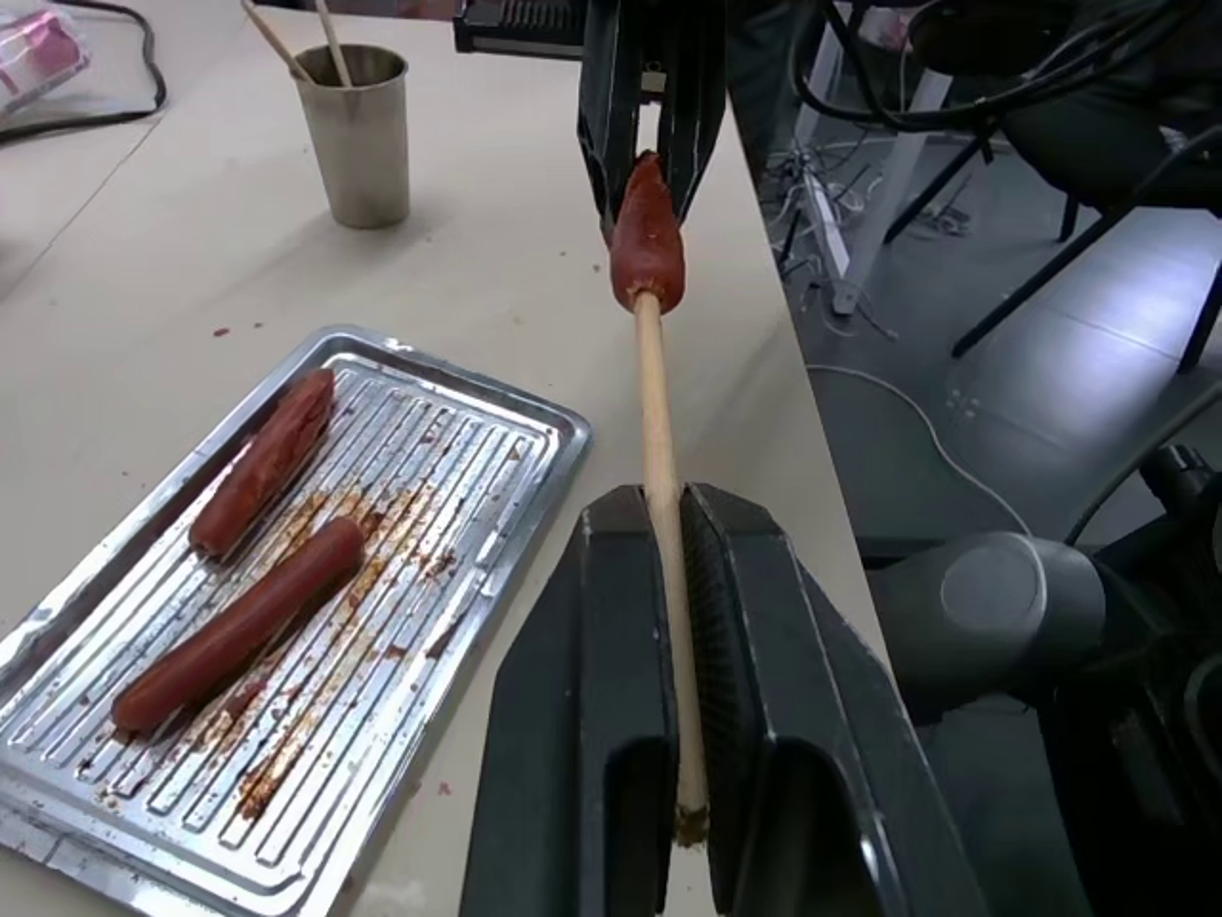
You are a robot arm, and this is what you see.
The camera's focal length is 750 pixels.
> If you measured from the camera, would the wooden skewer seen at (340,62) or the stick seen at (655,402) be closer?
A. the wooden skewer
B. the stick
B
